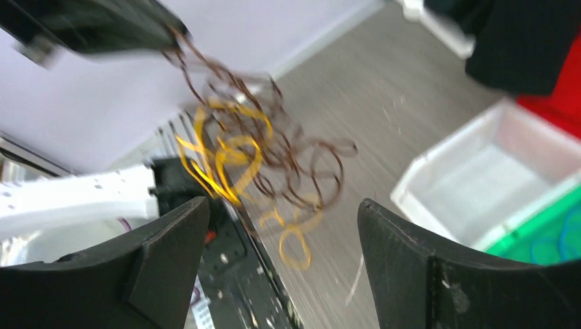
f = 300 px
Input: Say which is nearer to the lens: the surface at (532, 191) or the surface at (251, 185).
Output: surface at (532, 191)
Input: How far is the surface at (171, 311) from me, looking through this camera (m)? Number only.
Output: 0.103
Input: How far is the surface at (547, 74) from where the picture was taken (m)? Number only.
Output: 0.285
Input: Not the pixel distance, the real one: how far is the surface at (532, 191) from the surface at (159, 205) (m)? Number only.
Output: 0.486
Input: The surface at (159, 205) — depth (m)? Number only.
Output: 0.399
Input: Camera-to-surface at (303, 71) range (m)? Number only.
Output: 0.643
